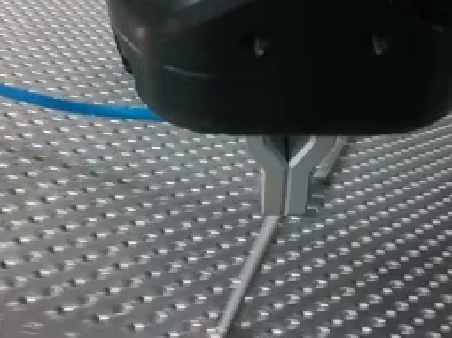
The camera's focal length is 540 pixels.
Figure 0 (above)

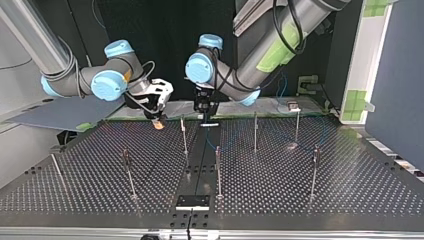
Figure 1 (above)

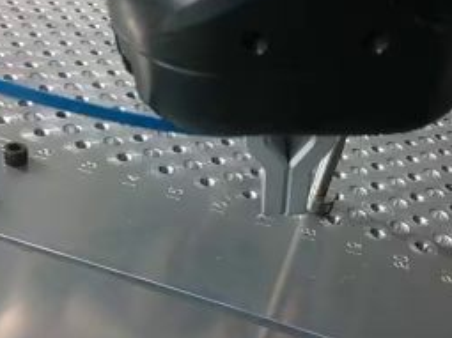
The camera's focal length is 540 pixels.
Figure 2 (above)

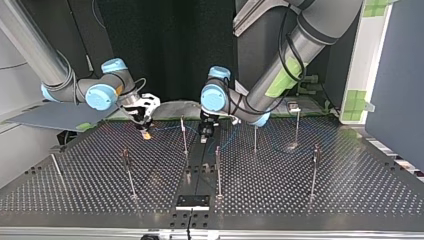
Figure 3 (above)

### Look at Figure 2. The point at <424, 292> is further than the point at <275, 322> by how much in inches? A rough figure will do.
1

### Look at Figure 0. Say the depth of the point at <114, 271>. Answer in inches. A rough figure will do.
13

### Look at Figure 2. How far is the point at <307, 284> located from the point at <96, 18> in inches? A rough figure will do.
10

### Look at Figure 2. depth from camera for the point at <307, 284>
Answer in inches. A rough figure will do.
8

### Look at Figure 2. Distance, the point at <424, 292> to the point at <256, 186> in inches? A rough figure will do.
3

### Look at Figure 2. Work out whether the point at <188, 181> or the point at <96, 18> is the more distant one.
point at <96, 18>

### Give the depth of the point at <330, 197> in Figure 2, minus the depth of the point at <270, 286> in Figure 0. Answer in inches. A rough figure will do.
-4

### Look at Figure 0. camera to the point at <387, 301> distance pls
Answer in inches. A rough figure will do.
15

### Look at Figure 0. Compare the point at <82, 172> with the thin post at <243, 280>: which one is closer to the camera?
thin post at <243, 280>

